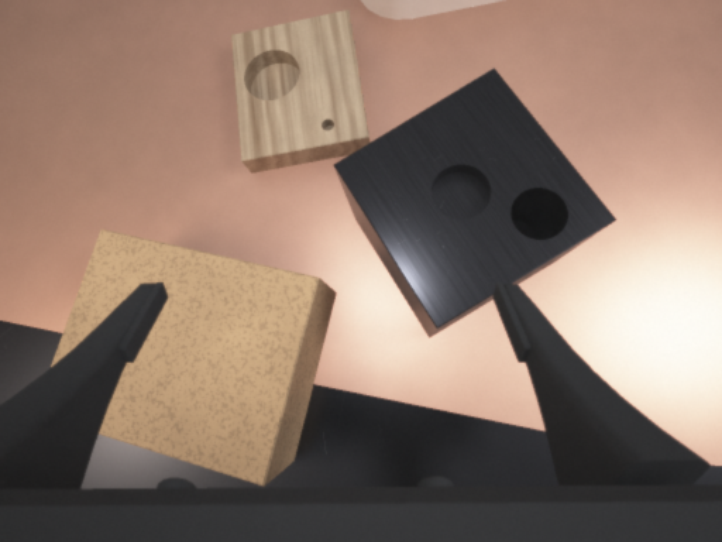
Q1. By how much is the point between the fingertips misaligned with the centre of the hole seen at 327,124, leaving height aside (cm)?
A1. 11 cm

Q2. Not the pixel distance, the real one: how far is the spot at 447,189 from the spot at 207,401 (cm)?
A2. 13 cm

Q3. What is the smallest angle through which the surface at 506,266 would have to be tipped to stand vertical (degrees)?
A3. 90 deg

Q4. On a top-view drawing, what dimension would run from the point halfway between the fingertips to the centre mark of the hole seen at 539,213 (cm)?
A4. 8 cm

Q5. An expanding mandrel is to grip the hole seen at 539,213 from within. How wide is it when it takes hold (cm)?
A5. 2 cm

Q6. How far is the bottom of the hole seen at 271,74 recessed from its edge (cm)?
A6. 1 cm

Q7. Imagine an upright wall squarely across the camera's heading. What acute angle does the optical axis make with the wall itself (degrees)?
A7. 14 deg

